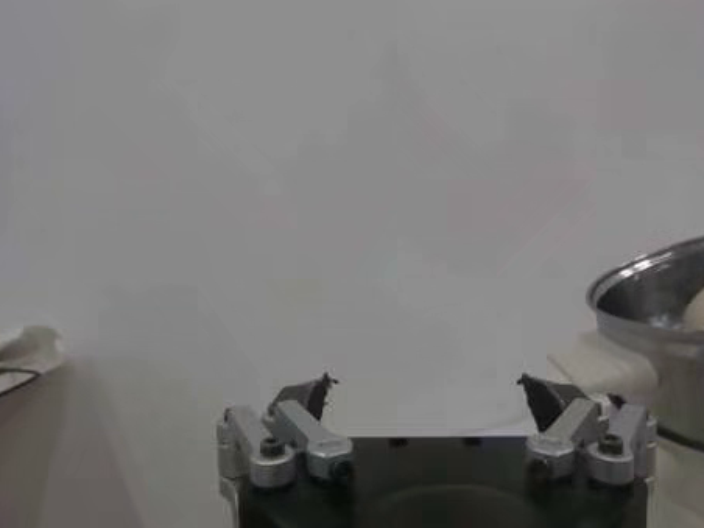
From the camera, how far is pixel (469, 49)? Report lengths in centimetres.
62.1 cm
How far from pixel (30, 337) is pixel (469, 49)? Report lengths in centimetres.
64.7 cm
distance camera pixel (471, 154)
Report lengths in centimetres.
63.9 cm
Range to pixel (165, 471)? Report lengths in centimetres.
71.4 cm
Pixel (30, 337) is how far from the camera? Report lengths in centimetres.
66.5 cm
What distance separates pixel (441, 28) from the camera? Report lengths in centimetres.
61.8 cm
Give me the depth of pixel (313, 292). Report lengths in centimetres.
66.9 cm
